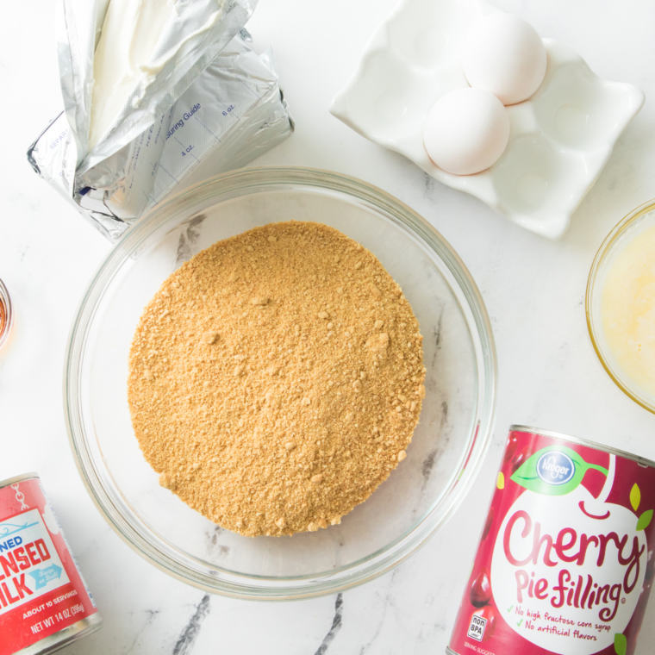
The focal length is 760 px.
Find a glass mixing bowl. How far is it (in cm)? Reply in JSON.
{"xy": [395, 498], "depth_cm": 41.0}
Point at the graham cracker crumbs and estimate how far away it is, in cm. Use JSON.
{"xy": [277, 379], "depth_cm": 38.3}
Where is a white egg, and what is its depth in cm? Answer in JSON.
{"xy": [504, 58], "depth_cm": 38.1}
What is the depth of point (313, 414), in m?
0.379
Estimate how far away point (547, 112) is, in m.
0.406
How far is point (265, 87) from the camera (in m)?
0.369
